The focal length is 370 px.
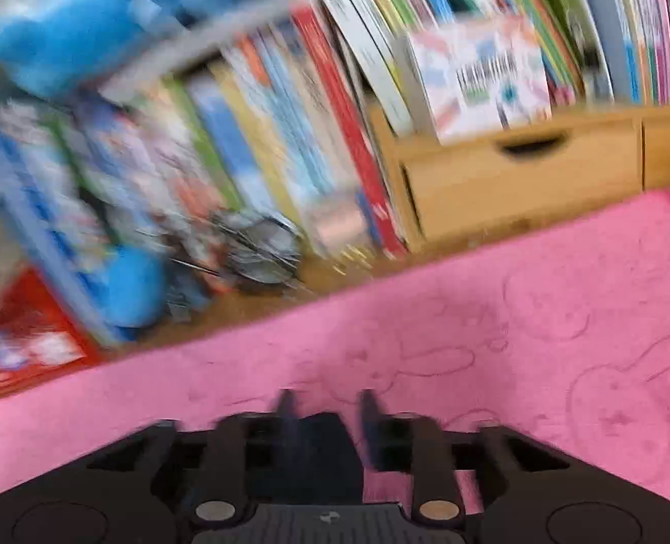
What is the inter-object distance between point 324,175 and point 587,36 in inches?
11.62

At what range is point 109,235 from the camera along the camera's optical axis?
325mm

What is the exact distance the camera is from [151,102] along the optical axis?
284 millimetres

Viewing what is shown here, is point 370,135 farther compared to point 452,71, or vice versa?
point 370,135

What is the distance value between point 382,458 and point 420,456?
15 mm

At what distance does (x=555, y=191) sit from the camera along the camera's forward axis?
27.4 centimetres

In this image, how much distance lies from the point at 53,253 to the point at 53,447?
19.6cm

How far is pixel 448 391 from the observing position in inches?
8.08

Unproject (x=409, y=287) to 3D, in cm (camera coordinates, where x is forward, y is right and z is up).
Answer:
(29.8, 5.8, -1.2)

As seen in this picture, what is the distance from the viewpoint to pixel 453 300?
0.875 feet

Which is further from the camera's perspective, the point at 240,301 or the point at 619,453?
the point at 240,301

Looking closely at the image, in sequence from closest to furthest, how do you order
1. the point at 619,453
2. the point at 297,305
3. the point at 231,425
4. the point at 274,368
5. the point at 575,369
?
1. the point at 231,425
2. the point at 619,453
3. the point at 575,369
4. the point at 274,368
5. the point at 297,305

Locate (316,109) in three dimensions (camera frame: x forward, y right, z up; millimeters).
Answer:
(293, -14, 134)

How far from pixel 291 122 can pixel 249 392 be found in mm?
218

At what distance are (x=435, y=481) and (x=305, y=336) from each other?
233mm

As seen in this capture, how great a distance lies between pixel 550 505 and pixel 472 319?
0.670 ft

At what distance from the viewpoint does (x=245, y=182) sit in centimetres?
34.0

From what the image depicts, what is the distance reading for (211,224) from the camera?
34.5 centimetres

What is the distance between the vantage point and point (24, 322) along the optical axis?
13.48 inches

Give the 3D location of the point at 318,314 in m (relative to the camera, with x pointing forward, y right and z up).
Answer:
(0.310, -0.013, -0.034)

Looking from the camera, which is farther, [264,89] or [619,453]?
[264,89]

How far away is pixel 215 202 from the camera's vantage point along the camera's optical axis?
34.0 cm

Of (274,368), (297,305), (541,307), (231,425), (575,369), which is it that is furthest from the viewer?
(297,305)
